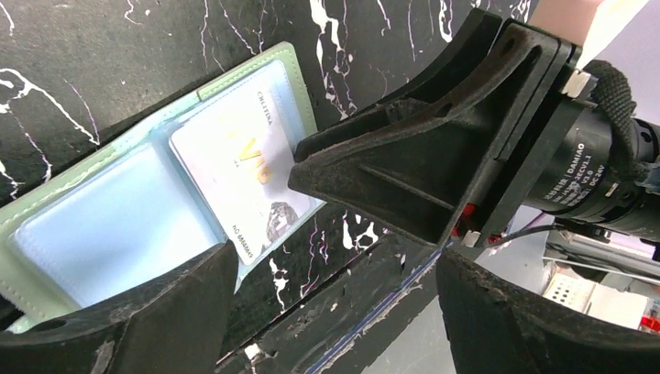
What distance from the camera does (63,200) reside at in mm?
154

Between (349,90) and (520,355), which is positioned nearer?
(520,355)

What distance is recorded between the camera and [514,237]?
545 mm

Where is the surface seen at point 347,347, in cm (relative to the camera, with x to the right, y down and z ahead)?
(1.5, 13.4, 32.4)

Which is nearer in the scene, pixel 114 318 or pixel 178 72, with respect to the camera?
pixel 114 318

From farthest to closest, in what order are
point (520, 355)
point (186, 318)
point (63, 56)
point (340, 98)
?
point (340, 98)
point (63, 56)
point (186, 318)
point (520, 355)

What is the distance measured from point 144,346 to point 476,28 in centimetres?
18.5

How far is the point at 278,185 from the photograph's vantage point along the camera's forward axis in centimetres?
22.1

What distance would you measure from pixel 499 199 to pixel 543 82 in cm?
5.2

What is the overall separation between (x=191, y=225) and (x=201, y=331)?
9.3 cm

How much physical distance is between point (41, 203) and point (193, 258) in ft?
0.240

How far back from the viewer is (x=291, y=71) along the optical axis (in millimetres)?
218

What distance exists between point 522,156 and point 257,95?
128 millimetres

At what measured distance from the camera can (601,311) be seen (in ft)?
2.652

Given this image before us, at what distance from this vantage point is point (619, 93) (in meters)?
0.169

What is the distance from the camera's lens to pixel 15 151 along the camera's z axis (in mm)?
142

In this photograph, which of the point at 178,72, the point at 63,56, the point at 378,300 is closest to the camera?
the point at 63,56

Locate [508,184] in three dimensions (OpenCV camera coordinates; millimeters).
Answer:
(77, -1, 168)

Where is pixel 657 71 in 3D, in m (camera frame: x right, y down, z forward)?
(0.473, -0.167, 0.560)

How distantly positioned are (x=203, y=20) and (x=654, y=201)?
0.223 meters

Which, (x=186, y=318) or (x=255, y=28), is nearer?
(x=186, y=318)

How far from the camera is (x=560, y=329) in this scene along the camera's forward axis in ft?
0.220

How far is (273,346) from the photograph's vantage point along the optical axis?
10.43 inches
